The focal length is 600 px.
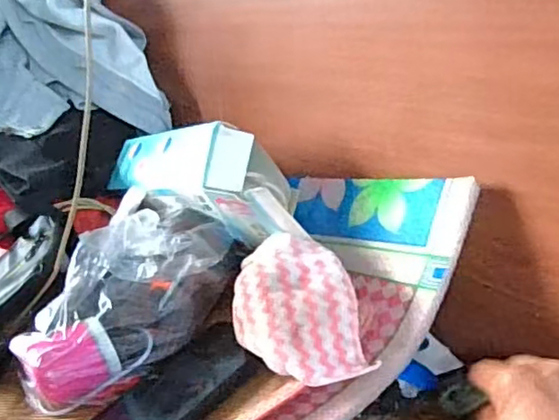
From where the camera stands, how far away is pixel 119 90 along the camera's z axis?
28.64 inches

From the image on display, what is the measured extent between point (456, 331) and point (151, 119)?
0.418 metres

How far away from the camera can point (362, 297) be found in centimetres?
50.9

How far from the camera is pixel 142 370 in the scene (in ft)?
1.617

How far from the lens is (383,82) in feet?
1.754

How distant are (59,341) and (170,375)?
0.346ft

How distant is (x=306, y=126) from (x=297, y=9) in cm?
10.2

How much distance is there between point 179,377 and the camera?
0.506 meters

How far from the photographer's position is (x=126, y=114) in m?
0.725

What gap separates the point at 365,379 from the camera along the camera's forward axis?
0.450 meters

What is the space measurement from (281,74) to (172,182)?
0.474 feet

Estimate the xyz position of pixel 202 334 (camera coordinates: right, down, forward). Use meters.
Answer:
(-0.069, 0.111, 0.524)

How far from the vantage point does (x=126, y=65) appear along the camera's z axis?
74.2 centimetres

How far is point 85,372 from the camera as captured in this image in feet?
1.507

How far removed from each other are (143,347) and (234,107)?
0.986 ft

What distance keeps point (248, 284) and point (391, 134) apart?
0.169 meters

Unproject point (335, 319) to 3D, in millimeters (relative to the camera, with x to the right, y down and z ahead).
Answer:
(38, 83, 462)

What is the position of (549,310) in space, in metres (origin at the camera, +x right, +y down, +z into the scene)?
(0.181, 0.075, 0.472)
